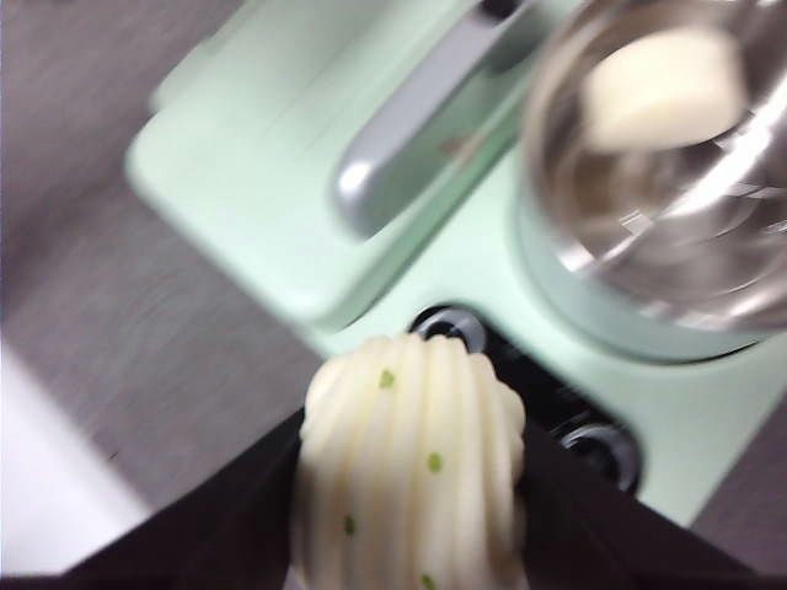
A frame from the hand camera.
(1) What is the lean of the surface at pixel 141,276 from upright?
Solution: 90 deg
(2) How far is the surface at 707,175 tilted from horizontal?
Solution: 8 deg
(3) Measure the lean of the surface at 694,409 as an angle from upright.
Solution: 89 deg
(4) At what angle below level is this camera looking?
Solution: 72 deg
